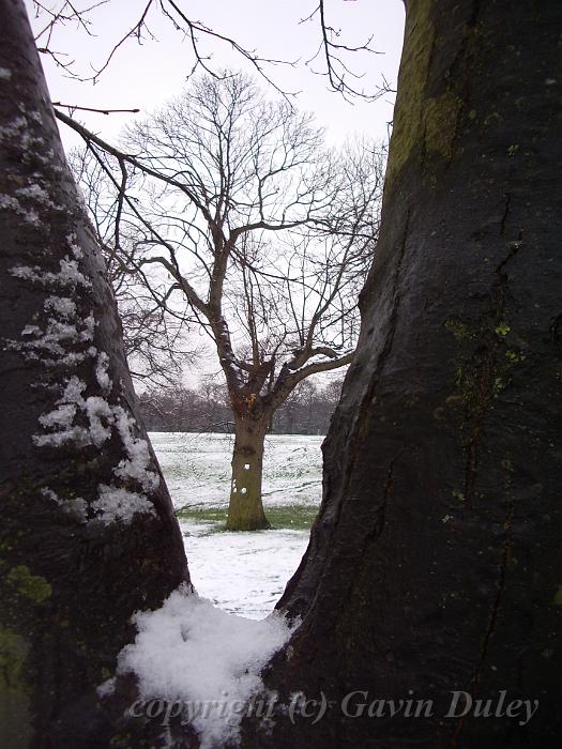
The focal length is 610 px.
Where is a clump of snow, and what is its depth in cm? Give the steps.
Pixel: (201, 658)
Edge pixels: (124, 647), (259, 671)
Apparent size = √((259 − 124)² + (671 − 647)²) = 137 px
Physical size ≈ 19.0 cm
Depth = focal length × physical size / apparent size = 610 × 19.0 / 137 = 84.6 cm
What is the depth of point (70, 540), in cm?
83.5
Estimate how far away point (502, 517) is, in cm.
80.5
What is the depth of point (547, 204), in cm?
81.7
